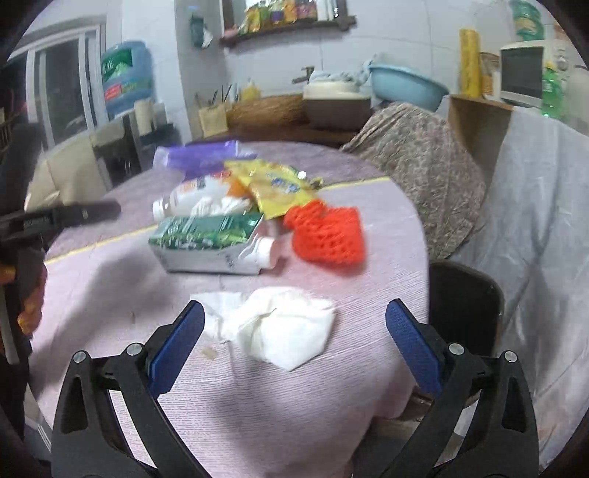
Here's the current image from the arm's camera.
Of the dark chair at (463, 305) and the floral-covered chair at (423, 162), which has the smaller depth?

dark chair

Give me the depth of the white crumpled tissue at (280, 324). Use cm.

15.3

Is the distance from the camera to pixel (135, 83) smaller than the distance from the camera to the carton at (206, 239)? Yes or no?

no

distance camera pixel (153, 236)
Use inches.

8.1

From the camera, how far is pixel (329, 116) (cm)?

68.8

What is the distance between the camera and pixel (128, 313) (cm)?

18.4

